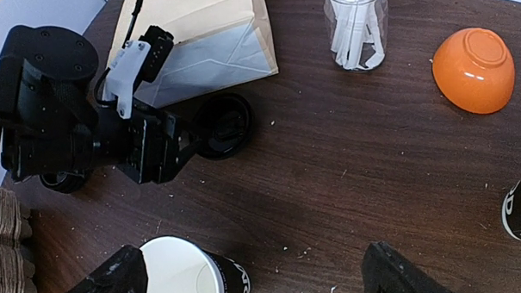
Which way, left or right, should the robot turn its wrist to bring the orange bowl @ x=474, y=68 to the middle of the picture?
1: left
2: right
2
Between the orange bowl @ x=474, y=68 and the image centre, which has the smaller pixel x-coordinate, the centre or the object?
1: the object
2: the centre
2
